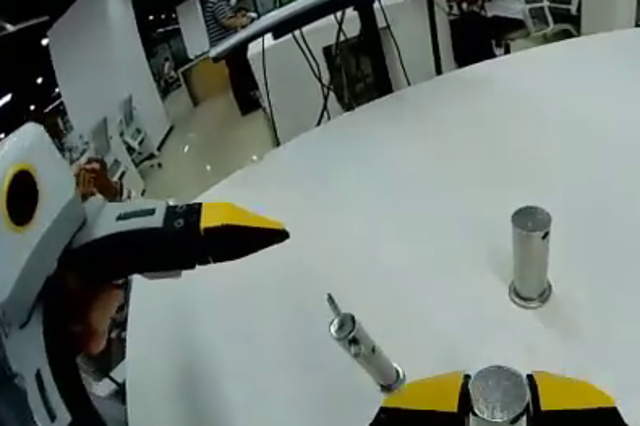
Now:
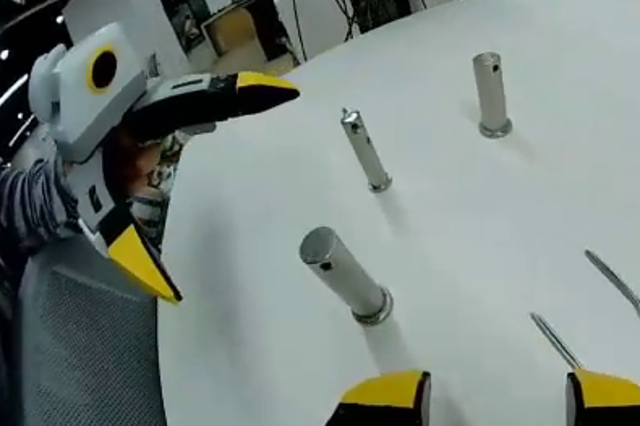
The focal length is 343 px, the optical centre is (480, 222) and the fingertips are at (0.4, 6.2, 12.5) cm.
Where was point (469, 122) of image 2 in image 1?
[496, 280]
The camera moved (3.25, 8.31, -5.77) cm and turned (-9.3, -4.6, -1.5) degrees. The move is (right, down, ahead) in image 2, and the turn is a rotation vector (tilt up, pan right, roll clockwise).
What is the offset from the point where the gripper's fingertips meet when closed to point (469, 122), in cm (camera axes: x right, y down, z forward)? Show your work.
Match in image 1: (496, 280)
Lens distortion: small
Without the rotation = (496, 280) rotated by (9.3, 4.6, 1.5) degrees = (523, 225)
Shift in y = 225 - 122 = 103 px
Pixels from centre = 225 - 222 = 3 px
Depth = (focal length * move down - pixels from centre * move ahead) / shift = (343 * 8.31 - 3 * (-5.77)) / 103 = (2850.33 - (-17.31)) / 103 = 2867.64 / 103 = 27.8 cm
Right of the camera ~ -1.0 cm
Down from the camera ~ -8.4 cm
Offset = (right, down, depth) - fingertips = (-1.0, -8.4, 27.8) - (0.4, 6.2, 12.5) = (-1.4, -14.6, 15.3) cm
If I closed now, would that point be between the fingertips? no
